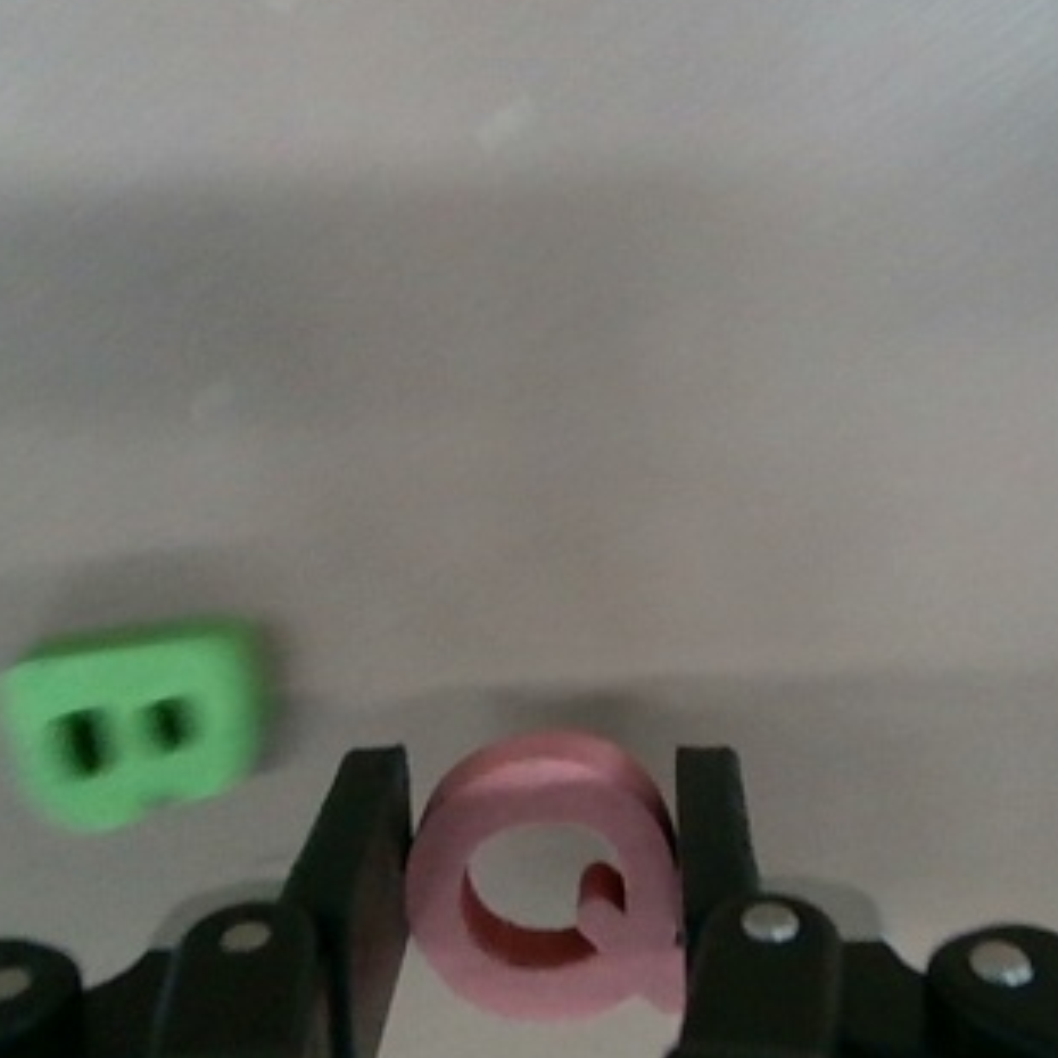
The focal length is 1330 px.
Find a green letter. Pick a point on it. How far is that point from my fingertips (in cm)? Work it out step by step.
Where the fingertips would meet: pixel (538, 817), depth ≈ 16.4 cm
Green letter: pixel (121, 721), depth ≈ 17.0 cm
Forward = object depth − fingertip depth = 17.0 − 16.4 = 0.6 cm
Right of the fingertips ≈ -5.4 cm
Down from the fingertips ≈ -1.0 cm
Straight-line distance = √(forward² + right² + down²) = √(0.6² + (-5.4)² + (-1.0)²) = 5.5 cm
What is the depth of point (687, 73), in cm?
16.4
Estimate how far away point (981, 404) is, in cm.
17.0
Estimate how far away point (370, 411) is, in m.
0.172
